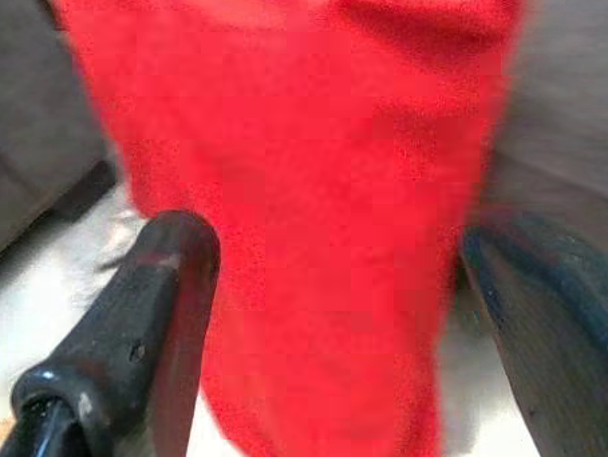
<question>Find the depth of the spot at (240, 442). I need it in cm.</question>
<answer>64.4 cm or so.</answer>
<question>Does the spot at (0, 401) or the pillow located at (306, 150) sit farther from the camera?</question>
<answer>Looks like the spot at (0, 401).</answer>
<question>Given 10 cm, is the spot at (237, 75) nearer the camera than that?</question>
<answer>No</answer>
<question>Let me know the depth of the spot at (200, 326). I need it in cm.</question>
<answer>It's 8.6 cm away.</answer>
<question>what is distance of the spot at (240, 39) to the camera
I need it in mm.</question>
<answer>263 mm.</answer>
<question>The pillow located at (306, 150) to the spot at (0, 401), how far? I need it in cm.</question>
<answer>approx 79.3 cm</answer>
